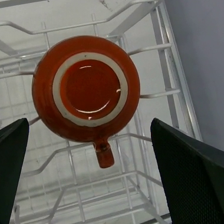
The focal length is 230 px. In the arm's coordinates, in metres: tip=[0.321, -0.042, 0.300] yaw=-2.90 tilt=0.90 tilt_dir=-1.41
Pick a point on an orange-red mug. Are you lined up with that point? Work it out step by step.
Orange-red mug: at (86, 88)
Going straight down, the gripper lands at: (86, 112)
Gap right in the picture ≈ 0.000 m
Gap up in the picture ≈ 0.016 m
Picture right, in the arm's axes = (cos(yaw), sin(yaw)) = (cos(-2.90), sin(-2.90)) = (-0.971, -0.239)
Picture up, in the arm's axes = (-sin(yaw), cos(yaw)) = (0.239, -0.971)
Move = gap right × picture right + gap up × picture up = 0.000 × (-0.971, -0.239) + 0.016 × (0.239, -0.971) = (0.004, -0.016) m
Goal = tip + move = (0.321, -0.042) + (0.004, -0.016) = (0.325, -0.058) m
Length of the move = √(0.004² + (-0.016)²) = 0.016 m
Lined up (within 0.02 m)? 0.016 < 0.02, so yes
